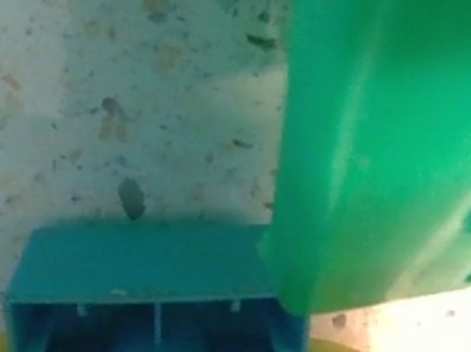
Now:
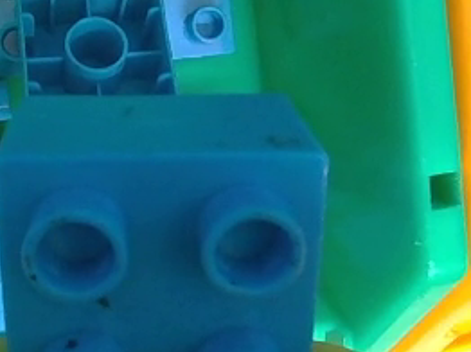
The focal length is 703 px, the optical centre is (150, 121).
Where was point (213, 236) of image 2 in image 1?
moved
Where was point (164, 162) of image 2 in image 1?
moved
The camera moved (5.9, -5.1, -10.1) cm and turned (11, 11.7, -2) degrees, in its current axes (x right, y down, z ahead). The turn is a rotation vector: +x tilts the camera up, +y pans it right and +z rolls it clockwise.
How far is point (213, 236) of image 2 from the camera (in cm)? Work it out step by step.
In image 1: it moved, so can't triangulate
Depth ≈ 6.8 cm
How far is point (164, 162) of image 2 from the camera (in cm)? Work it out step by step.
In image 1: it moved, so can't triangulate
Depth ≈ 6.9 cm
